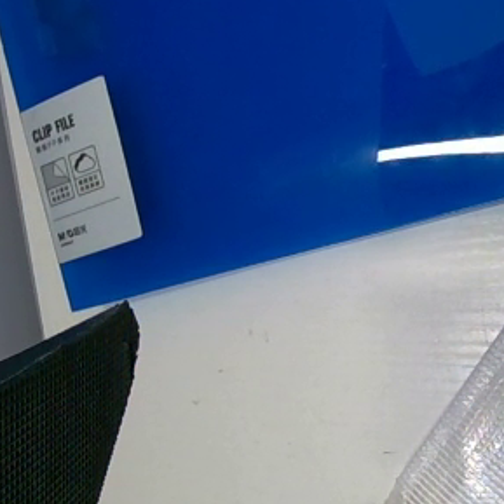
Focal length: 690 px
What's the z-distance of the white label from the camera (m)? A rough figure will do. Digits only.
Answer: 0.30
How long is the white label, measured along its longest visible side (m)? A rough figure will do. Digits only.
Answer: 0.07
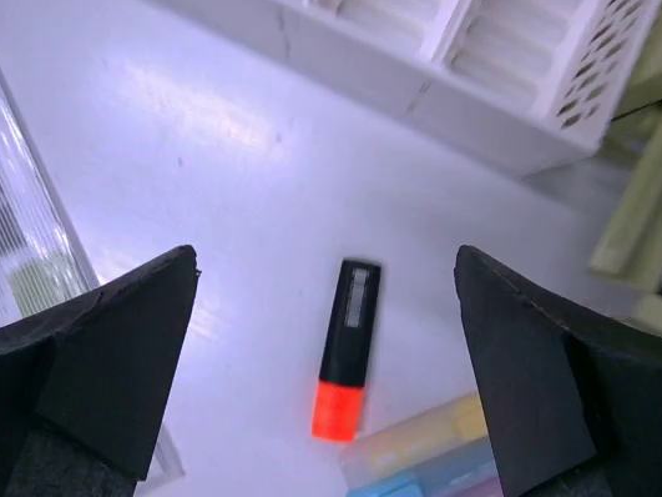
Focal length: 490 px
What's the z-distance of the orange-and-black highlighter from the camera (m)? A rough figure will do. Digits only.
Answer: 0.28
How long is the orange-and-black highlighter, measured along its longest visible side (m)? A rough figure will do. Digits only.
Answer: 0.10
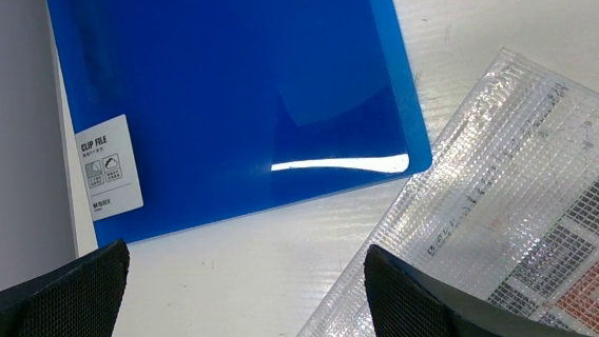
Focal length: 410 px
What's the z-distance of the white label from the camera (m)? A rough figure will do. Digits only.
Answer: 0.31
